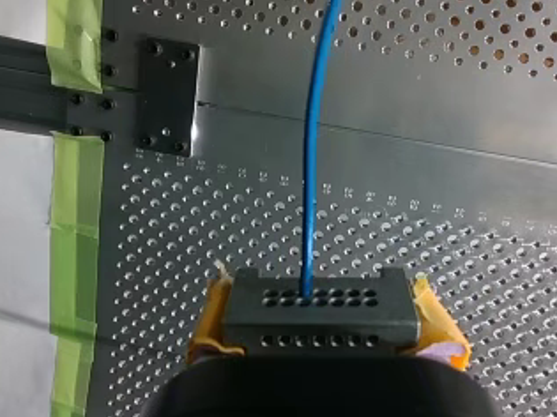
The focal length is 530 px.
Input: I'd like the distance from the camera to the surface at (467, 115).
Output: 0.443 m
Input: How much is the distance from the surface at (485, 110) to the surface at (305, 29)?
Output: 0.166 m
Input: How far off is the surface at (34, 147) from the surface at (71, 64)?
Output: 0.091 m
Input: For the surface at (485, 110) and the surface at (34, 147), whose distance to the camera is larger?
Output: the surface at (34, 147)
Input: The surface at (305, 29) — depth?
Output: 0.455 m
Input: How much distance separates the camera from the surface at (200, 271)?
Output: 0.527 m
